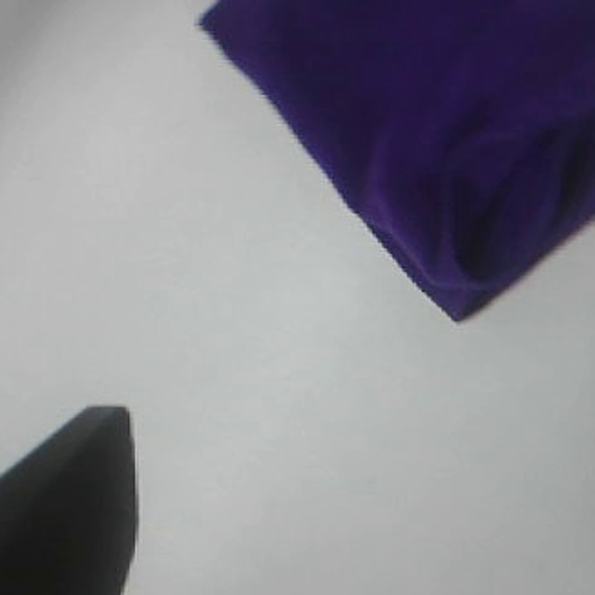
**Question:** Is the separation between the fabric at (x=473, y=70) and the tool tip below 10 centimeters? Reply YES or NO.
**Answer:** NO.

